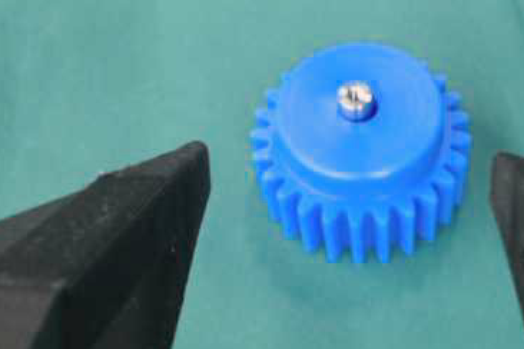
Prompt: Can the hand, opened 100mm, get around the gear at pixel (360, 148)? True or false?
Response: true

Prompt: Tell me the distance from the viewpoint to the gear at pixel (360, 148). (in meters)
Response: 0.309m

